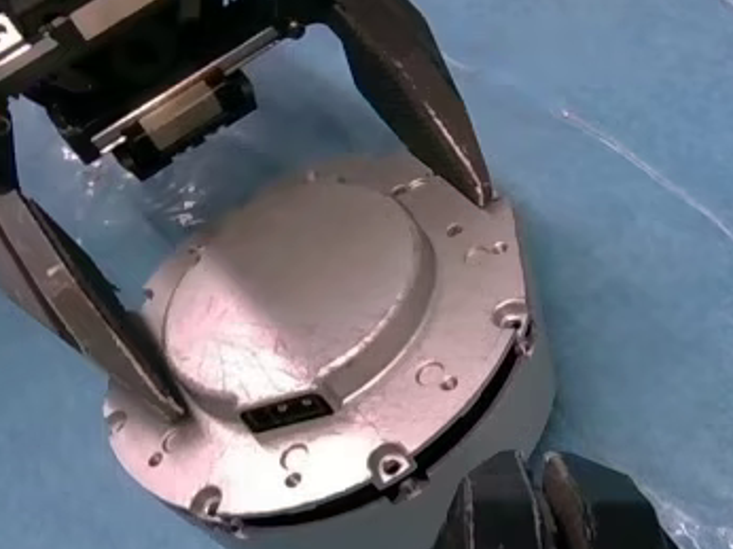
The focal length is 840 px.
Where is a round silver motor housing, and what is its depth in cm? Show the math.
Pixel: (350, 335)
Endpoints: (184, 510), (507, 206)
Size in pixels = √((507 − 184)² + (510 − 206)²) = 444 px
True size ≈ 8.4 cm
Depth = focal length × true size / size in pixels = 840 × 8.4 / 444 = 15.9 cm
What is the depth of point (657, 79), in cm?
22.0
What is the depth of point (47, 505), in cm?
21.3
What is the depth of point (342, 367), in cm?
15.1
